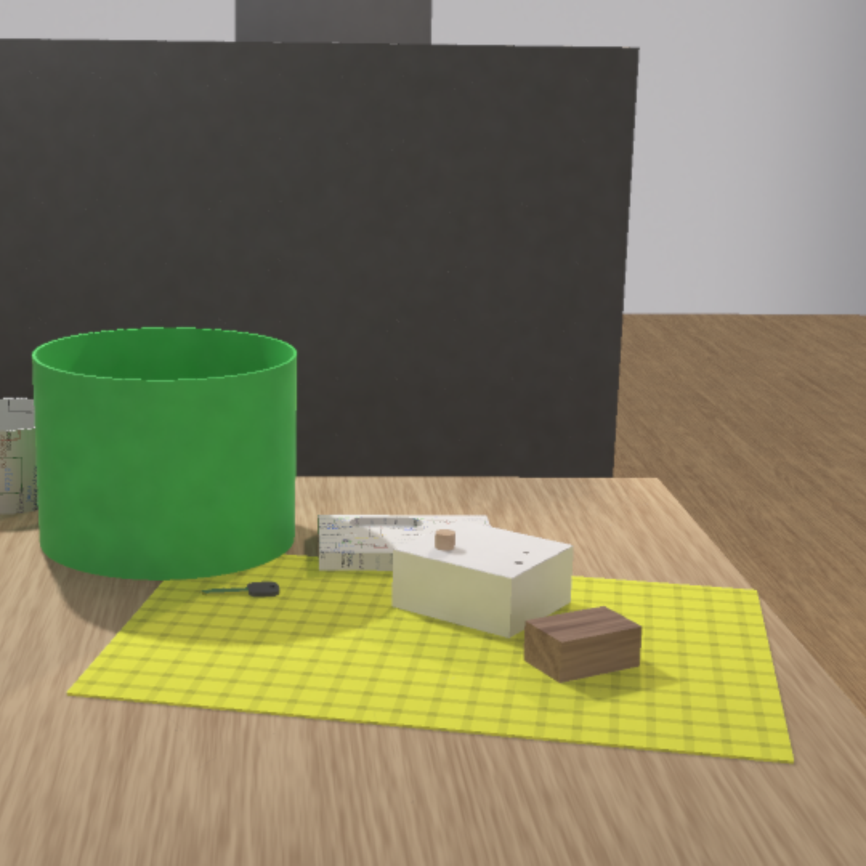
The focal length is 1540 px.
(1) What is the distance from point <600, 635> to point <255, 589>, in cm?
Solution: 23.9
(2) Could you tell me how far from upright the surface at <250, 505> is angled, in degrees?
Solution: 0
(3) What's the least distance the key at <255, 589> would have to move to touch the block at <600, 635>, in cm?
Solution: 18.0
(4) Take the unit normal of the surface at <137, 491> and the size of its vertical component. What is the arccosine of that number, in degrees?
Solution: 90
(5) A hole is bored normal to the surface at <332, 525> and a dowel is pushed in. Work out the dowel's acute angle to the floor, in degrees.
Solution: 90
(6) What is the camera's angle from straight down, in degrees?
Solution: 76
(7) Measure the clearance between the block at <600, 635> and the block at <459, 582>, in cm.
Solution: 3.2
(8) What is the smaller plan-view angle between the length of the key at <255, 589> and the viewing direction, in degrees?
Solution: 75
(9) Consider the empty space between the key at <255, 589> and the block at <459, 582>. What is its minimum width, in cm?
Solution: 7.5
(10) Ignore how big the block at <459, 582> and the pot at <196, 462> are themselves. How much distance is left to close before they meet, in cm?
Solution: 11.4
